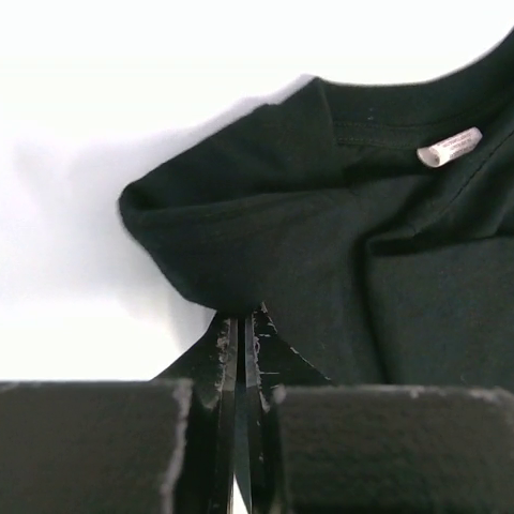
### By how much, and which way, is the black t-shirt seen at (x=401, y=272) off to the side of the gripper?
6.9 centimetres right

### Compute the distance along the gripper's forward axis from the finger tips to the black t-shirt.
2.8 centimetres

